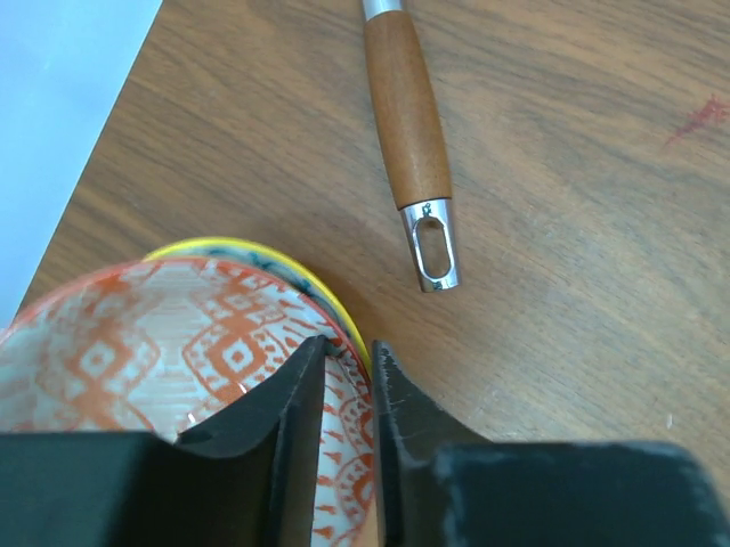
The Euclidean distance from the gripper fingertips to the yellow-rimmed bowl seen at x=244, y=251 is five centimetres.
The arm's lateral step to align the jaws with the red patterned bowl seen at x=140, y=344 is seven centimetres to the left.
